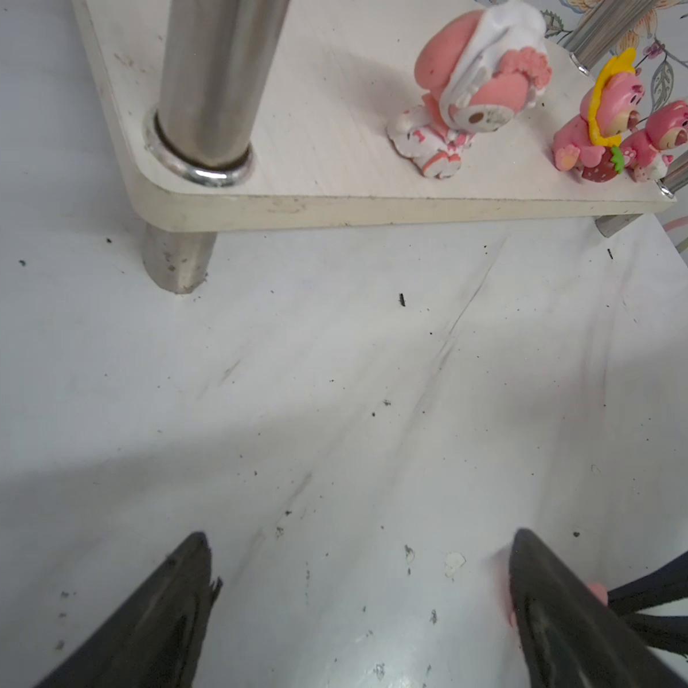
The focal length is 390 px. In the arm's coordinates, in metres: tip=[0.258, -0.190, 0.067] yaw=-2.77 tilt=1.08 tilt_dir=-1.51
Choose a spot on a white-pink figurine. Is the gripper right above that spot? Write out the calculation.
White-pink figurine: at (480, 67)
Spot straight below the gripper: (277, 564)
Offset right in the image ≈ 0.017 m
Offset up in the image ≈ 0.133 m
Image right, in the arm's axes = (cos(yaw), sin(yaw)) = (cos(-2.77), sin(-2.77)) = (-0.932, -0.363)
Image up, in the arm's axes = (-sin(yaw), cos(yaw)) = (0.363, -0.932)
Move = offset right × image right + offset up × image up = 0.017 × (-0.932, -0.363) + 0.133 × (0.363, -0.932) = (0.032, -0.130) m
New position = tip + move = (0.258, -0.190) + (0.032, -0.130) = (0.290, -0.320) m
Distance to move = √(0.032² + (-0.130)²) = 0.134 m
Lined up (within 0.02 m)? 0.134 ≥ 0.02, so no
